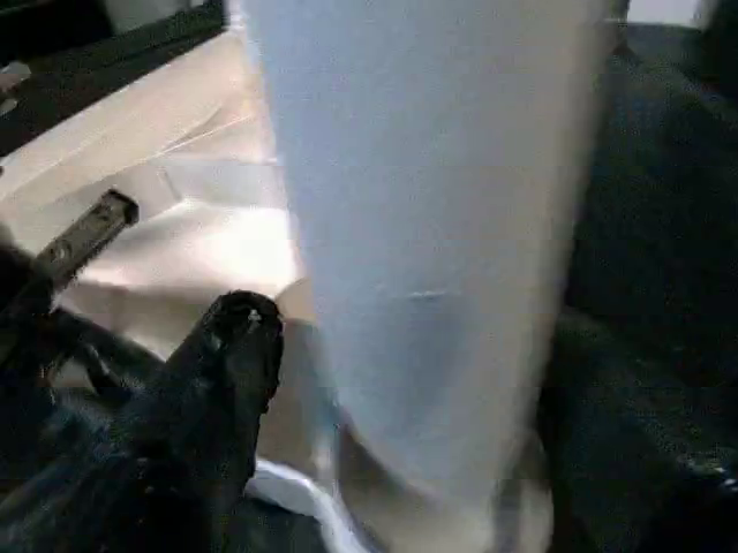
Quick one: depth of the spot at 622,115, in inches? approx. 14.2 inches
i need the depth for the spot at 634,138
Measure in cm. approx. 33.2 centimeters
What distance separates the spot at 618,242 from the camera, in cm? approx. 25.0 centimeters
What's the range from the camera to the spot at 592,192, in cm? approx. 28.8 centimeters
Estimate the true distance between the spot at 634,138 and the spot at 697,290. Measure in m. approx. 0.163 meters
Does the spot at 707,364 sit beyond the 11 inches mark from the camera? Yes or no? no
